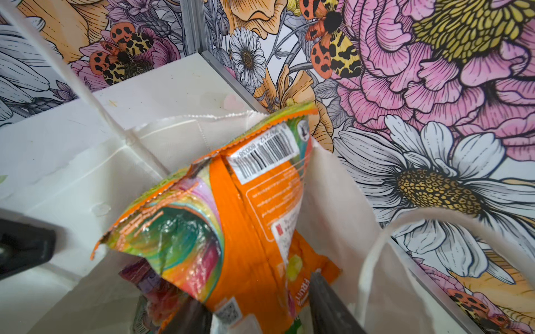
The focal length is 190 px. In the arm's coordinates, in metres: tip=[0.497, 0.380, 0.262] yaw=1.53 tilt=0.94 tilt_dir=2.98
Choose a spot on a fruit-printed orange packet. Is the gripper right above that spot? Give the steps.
Fruit-printed orange packet: pixel (210, 226)
Spot straight below the gripper: (260, 283)
Error right in the image ≈ -0.025 m
Error up in the image ≈ 0.021 m
Image right, in the arm's axes = (cos(yaw), sin(yaw)) = (cos(1.53), sin(1.53)) = (0.041, 0.999)
Image up, in the arm's axes = (-sin(yaw), cos(yaw)) = (-0.999, 0.041)
Move = error right × image right + error up × image up = -0.025 × (0.041, 0.999) + 0.021 × (-0.999, 0.041) = (-0.022, -0.024) m
Goal = tip + move = (0.497, 0.380) + (-0.022, -0.024) = (0.475, 0.356) m
Distance to move = √((-0.022)² + (-0.024)²) = 0.033 m
Lined up (within 0.02 m)? 0.033 ≥ 0.02, so no
